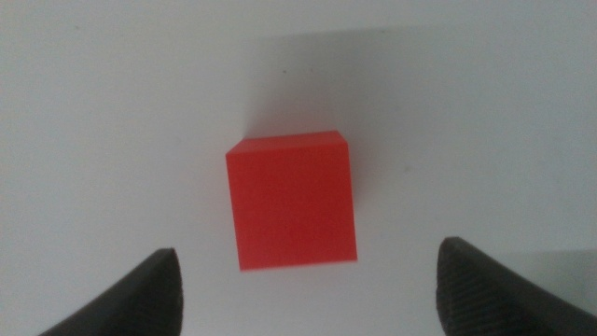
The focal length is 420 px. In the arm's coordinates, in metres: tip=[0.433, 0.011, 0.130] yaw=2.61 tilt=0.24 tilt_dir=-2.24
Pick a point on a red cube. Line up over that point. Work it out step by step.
Red cube: at (289, 171)
Spot straight below the gripper: (305, 231)
Gap right in the image ~ -0.005 m
Gap up in the image ~ 0.025 m
Image right, in the arm's axes = (cos(yaw), sin(yaw)) = (cos(2.61), sin(2.61)) = (-0.862, 0.507)
Image up, in the arm's axes = (-sin(yaw), cos(yaw)) = (-0.507, -0.862)
Move = gap right * image right + gap up * image up = -0.005 * (-0.862, 0.507) + 0.025 * (-0.507, -0.862) = (-0.008, -0.024) m
Goal = tip + move = (0.433, 0.011) + (-0.008, -0.024) = (0.425, -0.013) m
Length of the move = sqrt((-0.008)**2 + (-0.024)**2) = 0.025 m
Lined up before moving (within 0.02 m)? 0.025 >= 0.02, so no
